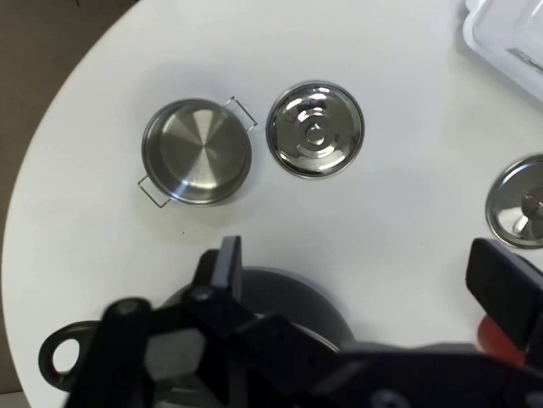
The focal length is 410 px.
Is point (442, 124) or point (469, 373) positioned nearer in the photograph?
point (469, 373)

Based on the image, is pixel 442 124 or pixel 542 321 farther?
pixel 442 124

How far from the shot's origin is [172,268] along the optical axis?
1.533 feet

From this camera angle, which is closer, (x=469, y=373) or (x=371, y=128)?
(x=469, y=373)

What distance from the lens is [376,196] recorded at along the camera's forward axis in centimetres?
42.5

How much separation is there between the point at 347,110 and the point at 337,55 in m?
0.051

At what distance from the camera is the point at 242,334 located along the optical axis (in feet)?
0.302

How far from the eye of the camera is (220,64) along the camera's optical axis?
0.395m

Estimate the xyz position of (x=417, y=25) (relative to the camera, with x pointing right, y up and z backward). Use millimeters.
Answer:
(131, 160, -372)

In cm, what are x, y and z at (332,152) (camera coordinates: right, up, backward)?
(6.1, 5.1, -41.2)

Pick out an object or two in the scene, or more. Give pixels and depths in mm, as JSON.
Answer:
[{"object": "pot", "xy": [197, 152], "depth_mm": 409}]

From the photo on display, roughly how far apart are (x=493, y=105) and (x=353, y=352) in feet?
1.226

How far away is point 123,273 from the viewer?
476 millimetres

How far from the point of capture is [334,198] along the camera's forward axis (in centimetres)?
42.8

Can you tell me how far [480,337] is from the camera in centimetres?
46.1

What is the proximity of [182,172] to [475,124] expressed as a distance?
289 millimetres

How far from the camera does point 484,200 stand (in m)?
0.421

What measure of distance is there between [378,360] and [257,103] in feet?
1.117
